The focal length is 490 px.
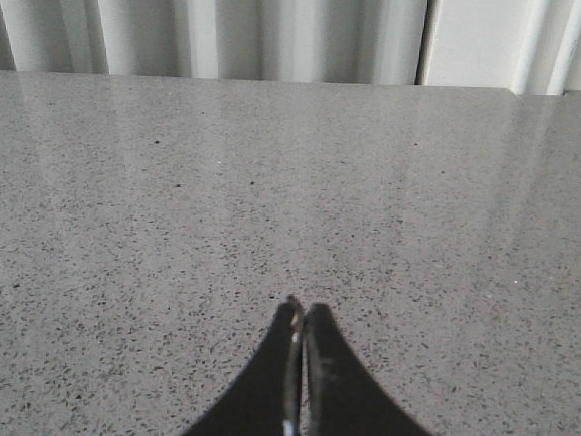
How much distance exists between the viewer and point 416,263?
0.324 metres

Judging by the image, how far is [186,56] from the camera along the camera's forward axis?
2.183 ft

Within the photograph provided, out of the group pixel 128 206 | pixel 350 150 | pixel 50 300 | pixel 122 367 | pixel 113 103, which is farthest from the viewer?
pixel 113 103

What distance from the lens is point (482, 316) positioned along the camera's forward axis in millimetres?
283

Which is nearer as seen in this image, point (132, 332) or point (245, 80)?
point (132, 332)

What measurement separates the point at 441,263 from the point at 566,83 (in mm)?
461

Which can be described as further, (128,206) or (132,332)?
(128,206)

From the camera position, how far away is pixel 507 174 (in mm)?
437

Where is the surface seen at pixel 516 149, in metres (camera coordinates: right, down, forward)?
(0.224, -0.068, 0.483)

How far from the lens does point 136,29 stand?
2.105ft

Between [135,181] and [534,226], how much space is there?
31.6 centimetres

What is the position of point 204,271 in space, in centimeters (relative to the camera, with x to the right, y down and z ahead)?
(-5.4, 3.3, 31.2)

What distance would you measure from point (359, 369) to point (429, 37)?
61.7 centimetres

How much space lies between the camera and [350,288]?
0.302 meters

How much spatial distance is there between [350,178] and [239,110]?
0.646ft

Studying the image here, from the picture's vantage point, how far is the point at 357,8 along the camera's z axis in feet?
2.046

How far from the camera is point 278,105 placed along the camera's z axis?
576 millimetres

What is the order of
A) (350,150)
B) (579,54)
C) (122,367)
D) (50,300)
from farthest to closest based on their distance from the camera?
(579,54) → (350,150) → (50,300) → (122,367)

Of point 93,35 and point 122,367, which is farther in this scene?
point 93,35

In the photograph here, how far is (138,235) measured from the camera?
345 millimetres

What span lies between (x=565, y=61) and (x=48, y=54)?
2.199ft

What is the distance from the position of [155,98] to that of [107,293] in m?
0.349

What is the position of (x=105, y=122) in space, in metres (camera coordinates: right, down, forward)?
(-0.192, -0.099, 0.517)
